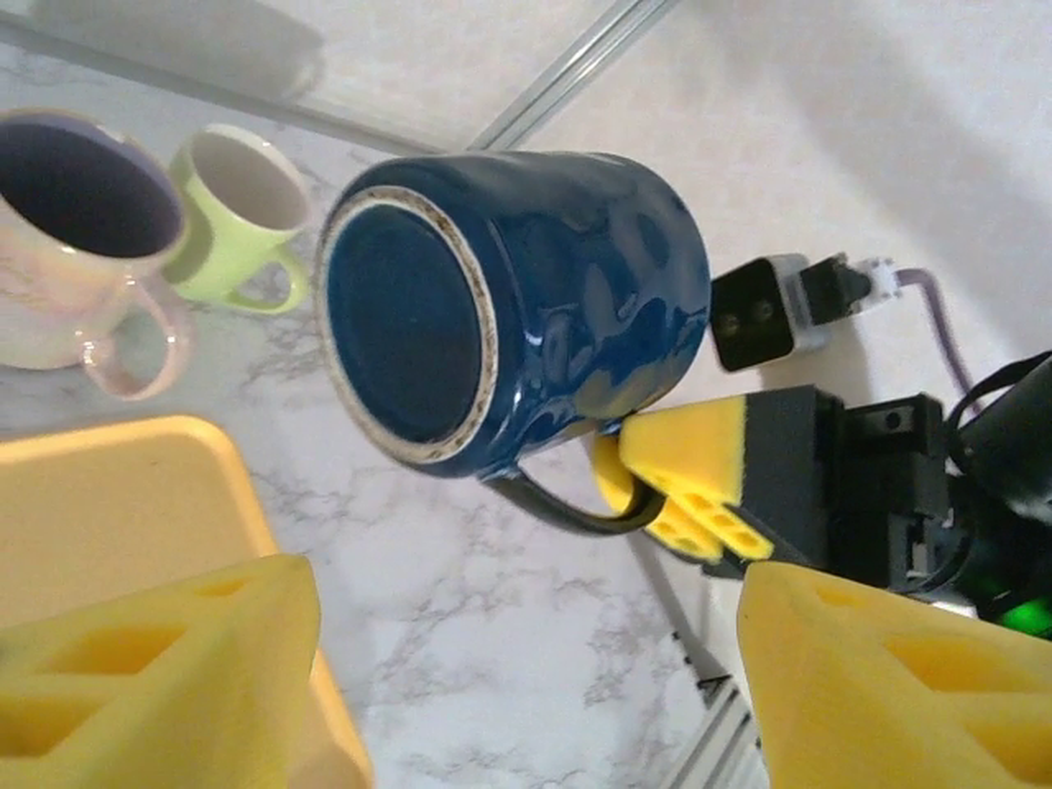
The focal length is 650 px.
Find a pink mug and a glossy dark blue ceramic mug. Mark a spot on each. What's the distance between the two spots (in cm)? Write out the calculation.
Pink mug: at (92, 217), depth ≈ 34.4 cm
Glossy dark blue ceramic mug: at (513, 299), depth ≈ 13.7 cm
Gap across the image ≈ 24.2 cm
Depth gap = 34.4 − 13.7 = 20.7 cm
Distance = √(gap across the image² + depth gap²) = √(24.2² + 20.7²) = 31.8 cm
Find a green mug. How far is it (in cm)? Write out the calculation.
Position in the image: (242, 189)
Opposite edges: (235, 308), (243, 131)
Apparent span = √((243 − 235)² + (308 − 131)²) = 177 px
True span ≈ 11.9 cm
Depth = focal length × true span / apparent span = 650 × 11.9 / 177 = 43.7 cm
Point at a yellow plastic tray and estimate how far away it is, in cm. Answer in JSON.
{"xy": [115, 510], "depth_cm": 35.1}
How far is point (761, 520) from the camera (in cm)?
19.5
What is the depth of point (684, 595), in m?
0.779
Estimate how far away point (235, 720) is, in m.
0.072
